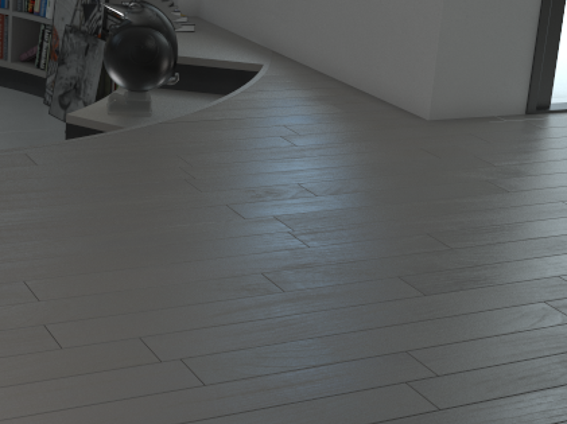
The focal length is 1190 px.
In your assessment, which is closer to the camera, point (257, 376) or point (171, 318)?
point (257, 376)

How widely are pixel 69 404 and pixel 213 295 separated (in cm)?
68

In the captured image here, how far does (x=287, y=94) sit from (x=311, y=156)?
3.00 ft

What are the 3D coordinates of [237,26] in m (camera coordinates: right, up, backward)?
(-0.25, 1.00, -6.40)

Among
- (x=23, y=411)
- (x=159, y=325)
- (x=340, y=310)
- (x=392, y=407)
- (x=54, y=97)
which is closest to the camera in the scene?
(x=23, y=411)

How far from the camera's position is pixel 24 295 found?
2.98 metres

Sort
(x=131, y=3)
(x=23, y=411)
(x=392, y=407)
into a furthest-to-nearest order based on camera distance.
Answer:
1. (x=131, y=3)
2. (x=392, y=407)
3. (x=23, y=411)

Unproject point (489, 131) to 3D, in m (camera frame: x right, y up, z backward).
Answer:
(0.84, 0.33, -4.92)

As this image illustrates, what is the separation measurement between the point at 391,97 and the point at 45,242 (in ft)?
7.49

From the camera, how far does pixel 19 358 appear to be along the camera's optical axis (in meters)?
2.67

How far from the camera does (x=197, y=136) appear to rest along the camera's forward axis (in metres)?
4.47

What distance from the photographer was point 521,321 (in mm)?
3133

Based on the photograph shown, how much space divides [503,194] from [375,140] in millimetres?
677

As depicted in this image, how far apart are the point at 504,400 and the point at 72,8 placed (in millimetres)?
4911

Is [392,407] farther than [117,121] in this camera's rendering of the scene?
No

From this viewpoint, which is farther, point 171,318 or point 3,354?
point 171,318

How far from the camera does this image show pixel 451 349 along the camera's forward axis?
2934 mm

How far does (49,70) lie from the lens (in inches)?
286

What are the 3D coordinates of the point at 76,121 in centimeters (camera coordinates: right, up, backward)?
(-92, 40, -523)

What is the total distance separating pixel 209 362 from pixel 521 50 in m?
2.86

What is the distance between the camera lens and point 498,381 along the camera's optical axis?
110 inches

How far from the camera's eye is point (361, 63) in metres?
5.39

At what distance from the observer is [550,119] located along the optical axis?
205 inches
